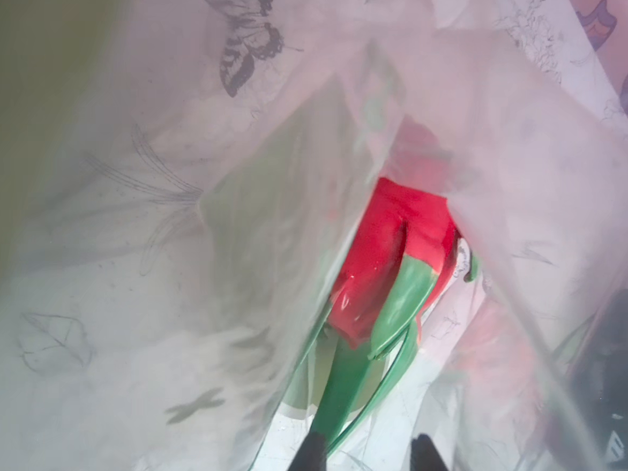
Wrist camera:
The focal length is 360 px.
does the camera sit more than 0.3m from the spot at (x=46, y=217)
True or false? false
